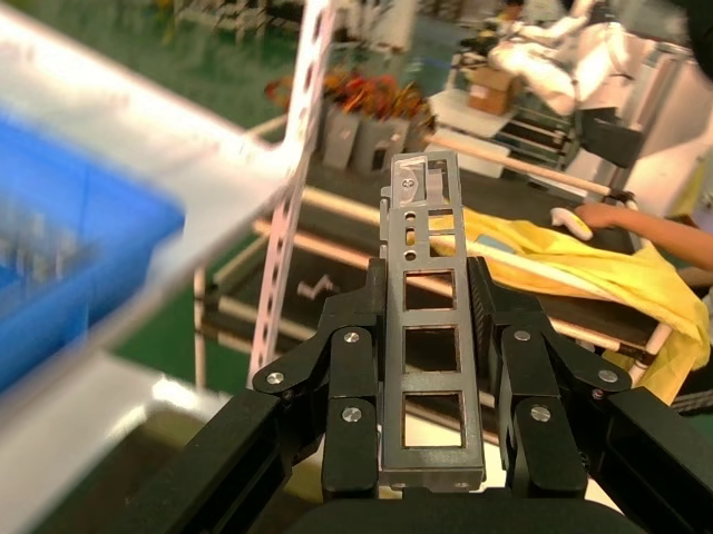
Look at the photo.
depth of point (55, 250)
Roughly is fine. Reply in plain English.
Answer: Seen from the camera, point (55, 250) lies at a depth of 13 in.
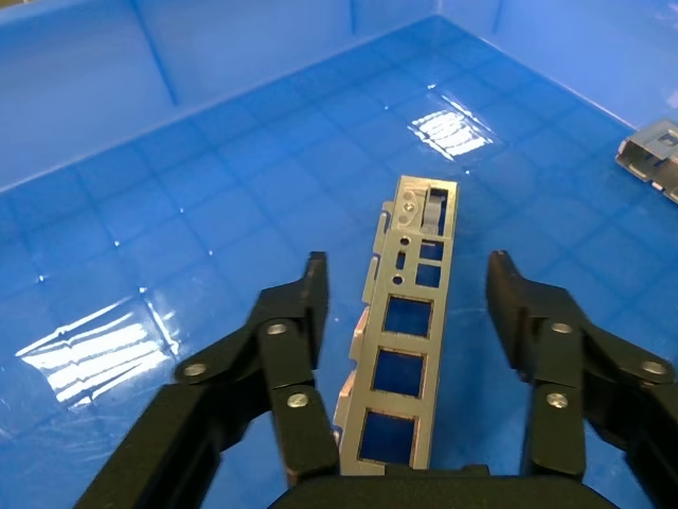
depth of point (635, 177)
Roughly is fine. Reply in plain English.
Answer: Seen from the camera, point (635, 177) lies at a depth of 9 in.
